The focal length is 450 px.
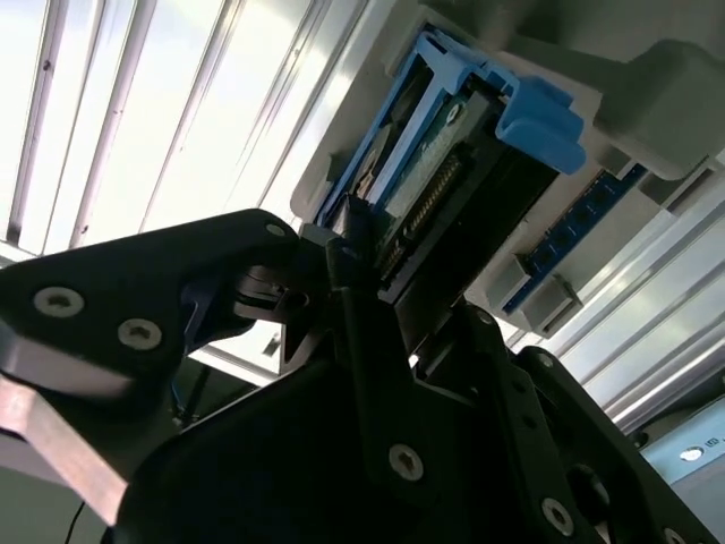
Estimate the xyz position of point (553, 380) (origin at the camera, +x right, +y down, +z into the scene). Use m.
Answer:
(0.048, 0.028, 0.112)

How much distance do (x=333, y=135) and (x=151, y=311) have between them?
213mm

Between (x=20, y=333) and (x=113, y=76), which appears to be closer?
(x=20, y=333)

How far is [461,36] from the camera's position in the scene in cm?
22.8

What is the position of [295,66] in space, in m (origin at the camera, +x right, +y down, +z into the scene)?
(-0.037, -0.115, 0.252)

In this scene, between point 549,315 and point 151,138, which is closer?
point 151,138

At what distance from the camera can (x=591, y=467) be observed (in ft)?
0.309

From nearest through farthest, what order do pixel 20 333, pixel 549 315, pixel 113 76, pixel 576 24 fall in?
1. pixel 20 333
2. pixel 576 24
3. pixel 113 76
4. pixel 549 315

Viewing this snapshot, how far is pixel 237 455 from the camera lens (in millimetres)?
62

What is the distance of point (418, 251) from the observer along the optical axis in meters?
0.114

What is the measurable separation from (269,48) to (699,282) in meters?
0.333

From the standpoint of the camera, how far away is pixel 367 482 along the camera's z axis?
6.2cm

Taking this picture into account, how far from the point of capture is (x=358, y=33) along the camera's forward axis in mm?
242

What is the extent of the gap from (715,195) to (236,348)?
14.06 inches

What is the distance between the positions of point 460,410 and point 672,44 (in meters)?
0.111

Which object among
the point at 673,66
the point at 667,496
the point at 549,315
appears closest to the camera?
the point at 667,496

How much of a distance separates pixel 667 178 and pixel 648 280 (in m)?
0.225

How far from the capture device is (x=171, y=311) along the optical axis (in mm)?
75

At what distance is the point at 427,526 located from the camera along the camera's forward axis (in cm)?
6.2

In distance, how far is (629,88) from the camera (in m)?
0.126

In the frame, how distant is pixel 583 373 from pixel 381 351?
0.350 metres

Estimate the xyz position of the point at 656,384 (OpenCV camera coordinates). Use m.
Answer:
(0.253, 0.098, 0.379)

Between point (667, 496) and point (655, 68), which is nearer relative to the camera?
point (667, 496)
